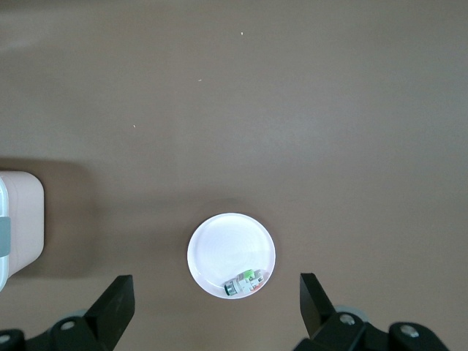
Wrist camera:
Q: How much lateral travel brings the tool tip in line with the small white plate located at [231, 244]? Give it in centimetres. Positive means right.
A: +0.6
Q: How far ahead along the tool axis is the small white plate from the TCP? Give it in centimetres.
A: 42.7
